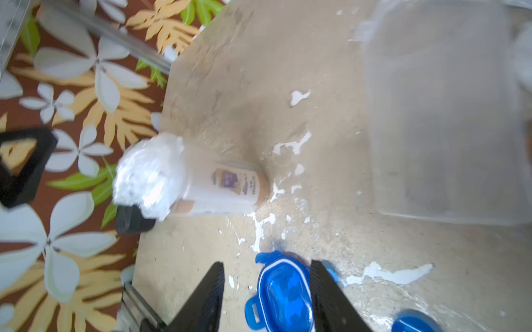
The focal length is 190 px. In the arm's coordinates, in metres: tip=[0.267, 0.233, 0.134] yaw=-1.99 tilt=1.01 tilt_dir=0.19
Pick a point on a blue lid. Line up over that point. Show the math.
Blue lid: at (284, 296)
Going straight down, the gripper lands at: (351, 251)
Gap right in the image ≈ -0.085 m
Gap up in the image ≈ -0.053 m
Image right, in the arm's axes = (cos(yaw), sin(yaw)) = (cos(-1.99), sin(-1.99)) = (-0.407, -0.913)
Image up, in the arm's axes = (-sin(yaw), cos(yaw)) = (0.913, -0.407)
Move = gap right · image right + gap up · image up = -0.085 · (-0.407, -0.913) + (-0.053) · (0.913, -0.407) = (-0.014, 0.099) m
Target = tip + move = (0.267, 0.233) + (-0.014, 0.099) = (0.253, 0.332) m
Length of the move = √((-0.014)² + 0.099²) = 0.100 m
Lined up before moving (within 0.02 m)? 0.100 ≥ 0.02, so no
